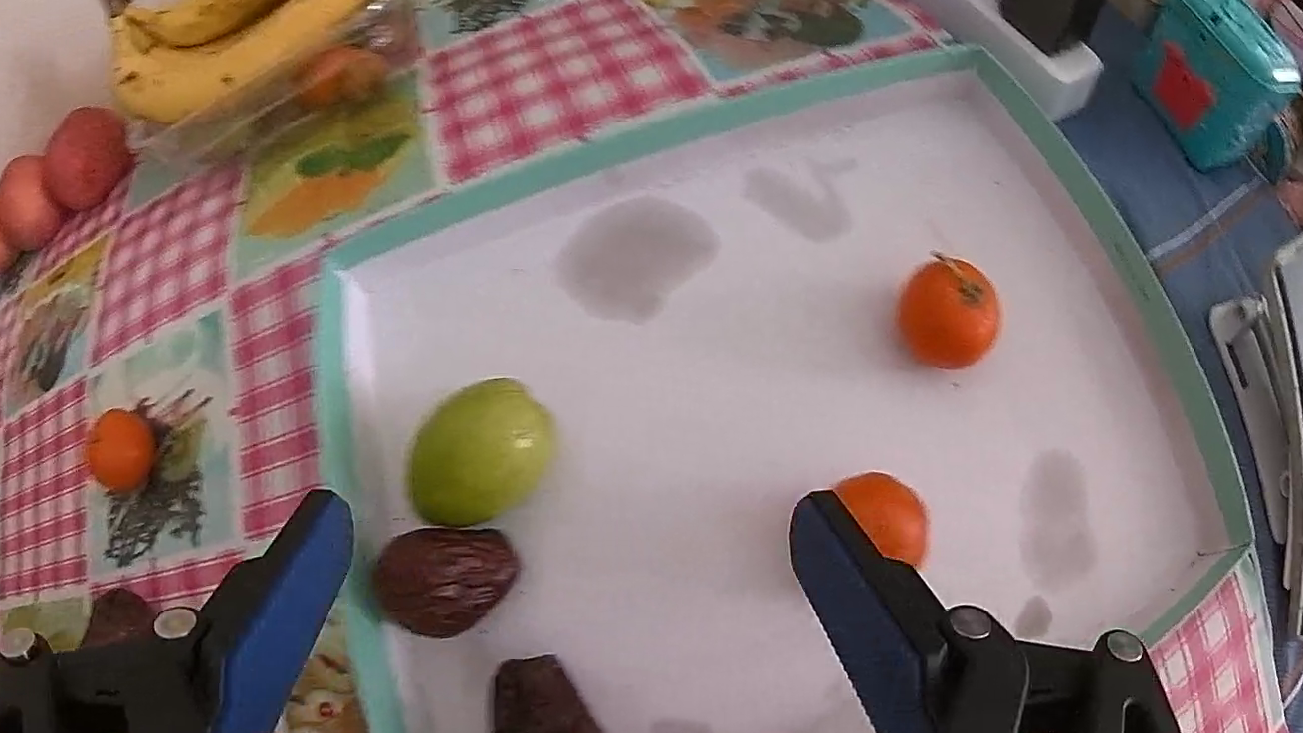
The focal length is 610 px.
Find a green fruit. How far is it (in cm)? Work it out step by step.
Position in the image: (484, 449)
Endpoints: (433, 412), (521, 500)
Size in the image = sqrt((521 - 433)^2 + (500 - 412)^2) = 124 px
True size: about 3.7 cm
Depth = focal length * true size / size in the image = 610 * 3.7 / 124 = 18.2 cm
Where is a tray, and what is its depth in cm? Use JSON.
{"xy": [1076, 476], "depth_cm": 15.0}
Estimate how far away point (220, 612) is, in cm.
7.0
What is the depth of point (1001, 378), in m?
0.171
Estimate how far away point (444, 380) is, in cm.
21.9
